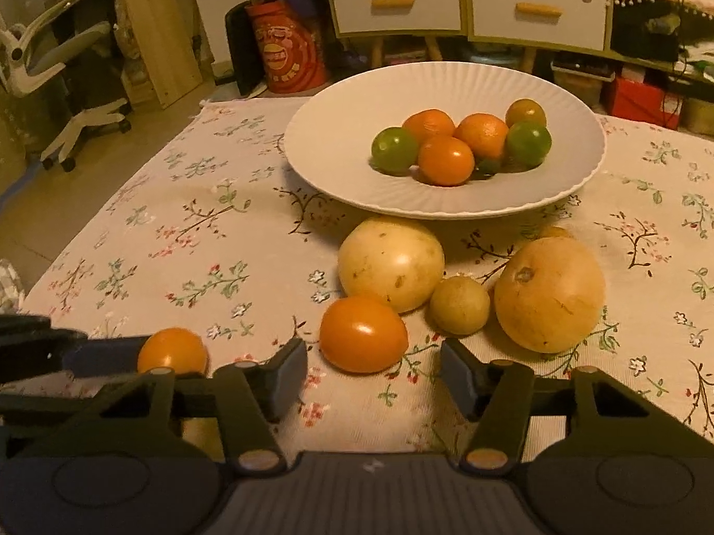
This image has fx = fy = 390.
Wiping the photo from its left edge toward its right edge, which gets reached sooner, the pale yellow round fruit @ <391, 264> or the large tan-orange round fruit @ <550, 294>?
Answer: The pale yellow round fruit.
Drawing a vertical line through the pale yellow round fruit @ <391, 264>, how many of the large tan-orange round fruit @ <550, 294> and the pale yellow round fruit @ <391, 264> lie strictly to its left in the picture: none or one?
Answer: None.
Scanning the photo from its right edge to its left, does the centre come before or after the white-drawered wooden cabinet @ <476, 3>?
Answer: After.
